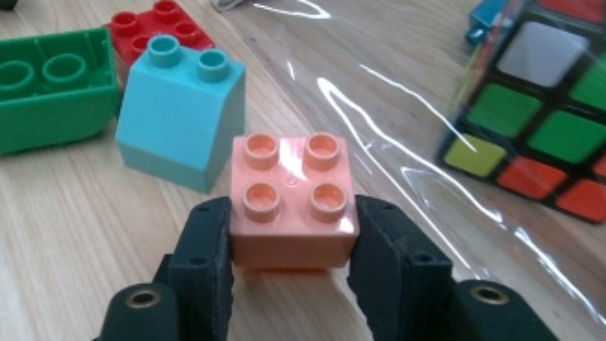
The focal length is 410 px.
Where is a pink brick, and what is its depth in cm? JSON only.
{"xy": [293, 201], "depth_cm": 9.1}
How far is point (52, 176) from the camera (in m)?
0.133
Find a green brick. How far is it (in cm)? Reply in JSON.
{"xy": [34, 89], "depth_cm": 12.8}
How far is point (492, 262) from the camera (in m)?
0.122
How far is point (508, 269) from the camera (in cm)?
12.1
